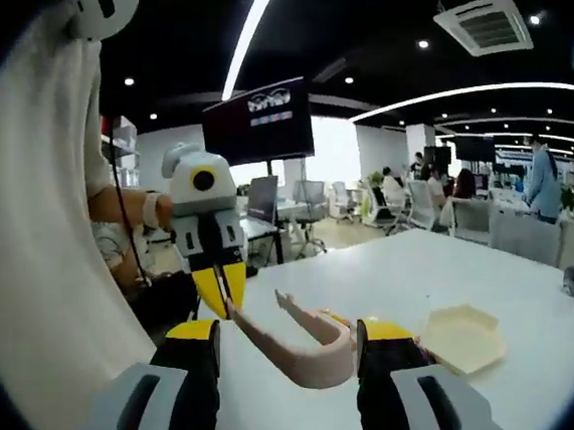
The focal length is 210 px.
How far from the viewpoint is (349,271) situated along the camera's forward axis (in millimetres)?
701

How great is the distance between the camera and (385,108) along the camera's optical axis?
4233mm

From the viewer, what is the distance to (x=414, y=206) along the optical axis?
2195 millimetres

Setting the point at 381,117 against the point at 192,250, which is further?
the point at 381,117

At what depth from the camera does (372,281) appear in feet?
2.000

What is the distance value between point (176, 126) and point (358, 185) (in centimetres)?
431.8

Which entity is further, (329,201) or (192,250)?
(329,201)

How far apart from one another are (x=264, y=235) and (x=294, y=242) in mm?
2154

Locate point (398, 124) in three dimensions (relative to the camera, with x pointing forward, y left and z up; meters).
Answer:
(5.578, -3.474, 2.886)

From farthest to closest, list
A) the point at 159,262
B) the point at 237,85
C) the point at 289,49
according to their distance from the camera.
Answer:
the point at 237,85, the point at 159,262, the point at 289,49

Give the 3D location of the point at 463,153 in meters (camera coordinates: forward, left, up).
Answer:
(1.952, -2.272, 0.826)

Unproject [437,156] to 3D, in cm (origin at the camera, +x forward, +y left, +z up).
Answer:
(299.5, -267.5, 107.6)

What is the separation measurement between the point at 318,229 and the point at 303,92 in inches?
138.27

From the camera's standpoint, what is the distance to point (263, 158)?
0.937 meters

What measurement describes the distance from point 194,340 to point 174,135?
4.950 metres

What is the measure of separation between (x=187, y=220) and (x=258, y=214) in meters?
0.870

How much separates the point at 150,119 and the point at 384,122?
6147 mm

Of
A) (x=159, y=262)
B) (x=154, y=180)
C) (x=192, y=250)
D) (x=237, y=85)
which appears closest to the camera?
(x=192, y=250)

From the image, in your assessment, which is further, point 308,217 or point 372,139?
point 372,139

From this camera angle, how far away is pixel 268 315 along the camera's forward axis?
49.9 centimetres

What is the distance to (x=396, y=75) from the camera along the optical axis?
2.926 m

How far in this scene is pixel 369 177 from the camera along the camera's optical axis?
13.721ft

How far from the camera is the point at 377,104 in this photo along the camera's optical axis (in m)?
4.209
